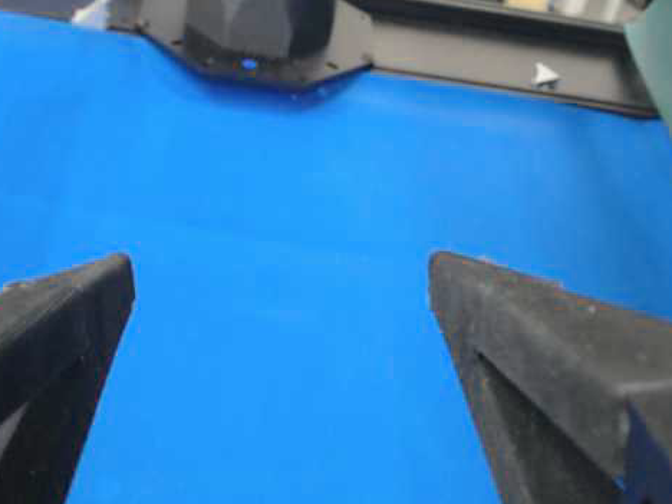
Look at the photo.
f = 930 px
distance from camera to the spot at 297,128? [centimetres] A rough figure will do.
71cm

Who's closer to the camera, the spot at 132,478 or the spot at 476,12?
the spot at 132,478

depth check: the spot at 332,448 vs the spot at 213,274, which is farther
the spot at 213,274

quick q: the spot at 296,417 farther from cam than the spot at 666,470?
yes

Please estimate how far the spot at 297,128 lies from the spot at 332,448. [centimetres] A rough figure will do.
30cm

